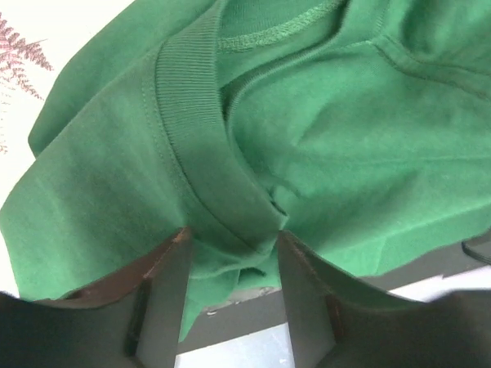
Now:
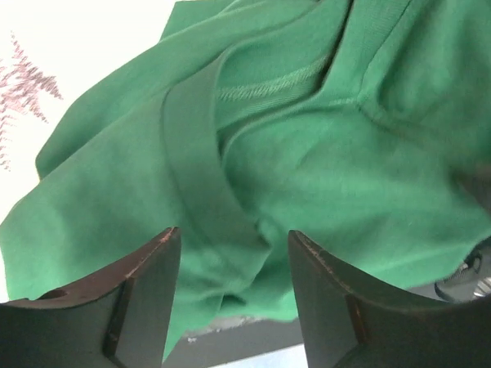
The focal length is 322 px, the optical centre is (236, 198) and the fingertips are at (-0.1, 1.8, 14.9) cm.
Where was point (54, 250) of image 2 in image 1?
[55, 234]
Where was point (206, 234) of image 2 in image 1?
[214, 210]
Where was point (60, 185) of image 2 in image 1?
[54, 163]
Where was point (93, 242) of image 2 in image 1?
[95, 222]
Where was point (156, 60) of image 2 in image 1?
[147, 11]
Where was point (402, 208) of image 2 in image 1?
[435, 161]
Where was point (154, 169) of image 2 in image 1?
[152, 138]
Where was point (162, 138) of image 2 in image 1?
[160, 101]
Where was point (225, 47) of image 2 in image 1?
out of view
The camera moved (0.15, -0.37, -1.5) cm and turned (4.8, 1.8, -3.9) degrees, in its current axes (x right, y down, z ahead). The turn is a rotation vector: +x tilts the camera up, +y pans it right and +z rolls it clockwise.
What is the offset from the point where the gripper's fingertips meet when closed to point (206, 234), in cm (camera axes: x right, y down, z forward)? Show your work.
Match in image 1: (214, 210)
Lens distortion: small
Without the rotation = (214, 210) rotated by (-4.8, -1.8, 3.9) degrees = (202, 235)
Parallax in x = 202 - 206 = -4 px, too small to triangulate
Depth: about 16.2 cm
Right of the camera = (x - centre x) * depth / focal length = (206 - 236) * 16.2 / 322 = -1.5 cm
Down from the camera = (y - centre y) * depth / focal length = (234 - 198) * 16.2 / 322 = 1.8 cm
From the fingertips = (right, down, depth) - fingertips = (-1.5, 1.8, 16.2) - (-0.1, 1.8, 14.9) = (-1.4, 0.0, 1.3) cm
Between the fingers? maybe
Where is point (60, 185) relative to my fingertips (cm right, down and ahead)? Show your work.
Match in image 1: (54, 163)
Lens distortion: small
Without the rotation = (54, 163) rotated by (-4.8, -1.8, 3.9) degrees = (44, 177)
Parallax in x = 44 - 60 = -16 px
Pixels from centre = 44 - 236 = -192 px
Depth = (focal length * move right - pixels from centre * move ahead) / parallax = (322 * 0.15 - (-192) * (-1.5)) / (-16) = (48.3 - 288) / (-16) = -239.7 / (-16) = 15.0 cm
Right of the camera = (x - centre x) * depth / focal length = (60 - 236) * 15.0 / 322 = -8.2 cm
Down from the camera = (y - centre y) * depth / focal length = (185 - 198) * 15.0 / 322 = -0.6 cm
From the fingertips = (right, down, depth) - fingertips = (-8.2, -0.6, 15.0) - (-0.1, 1.8, 14.9) = (-8.1, -2.4, 0.1) cm
Between the fingers? no
